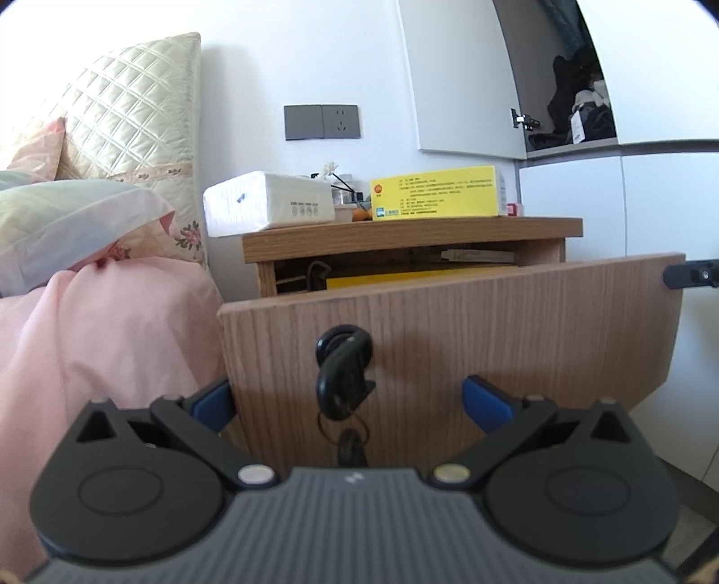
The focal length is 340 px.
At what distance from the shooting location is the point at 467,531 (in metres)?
0.043

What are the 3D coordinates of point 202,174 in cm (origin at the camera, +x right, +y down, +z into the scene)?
(-33.7, -27.0, 63.4)

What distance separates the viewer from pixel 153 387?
180mm

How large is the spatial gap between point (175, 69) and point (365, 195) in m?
0.520

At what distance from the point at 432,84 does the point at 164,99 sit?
2.089 feet

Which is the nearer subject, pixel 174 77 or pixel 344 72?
pixel 174 77

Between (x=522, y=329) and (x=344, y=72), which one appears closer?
(x=522, y=329)

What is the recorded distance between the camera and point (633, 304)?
165mm

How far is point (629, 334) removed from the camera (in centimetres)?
16.8

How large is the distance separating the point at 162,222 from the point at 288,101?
1.482ft

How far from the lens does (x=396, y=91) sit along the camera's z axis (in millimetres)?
715

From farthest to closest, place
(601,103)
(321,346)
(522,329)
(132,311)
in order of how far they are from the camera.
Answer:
1. (601,103)
2. (132,311)
3. (522,329)
4. (321,346)

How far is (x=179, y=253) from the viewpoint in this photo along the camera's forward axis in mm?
534

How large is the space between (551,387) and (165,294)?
333 millimetres

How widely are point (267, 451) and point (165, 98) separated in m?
0.647

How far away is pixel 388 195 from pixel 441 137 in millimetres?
488

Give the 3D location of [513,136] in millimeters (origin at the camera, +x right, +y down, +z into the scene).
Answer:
(453, -468, 801)

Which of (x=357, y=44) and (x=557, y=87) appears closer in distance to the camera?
(x=357, y=44)

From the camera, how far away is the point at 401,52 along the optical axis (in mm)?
692

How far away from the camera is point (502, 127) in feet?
2.581

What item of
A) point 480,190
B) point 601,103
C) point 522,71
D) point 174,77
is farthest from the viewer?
point 522,71

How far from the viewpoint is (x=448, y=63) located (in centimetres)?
70.8

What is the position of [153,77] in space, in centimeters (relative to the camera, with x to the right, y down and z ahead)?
(-39.7, -43.0, 44.7)
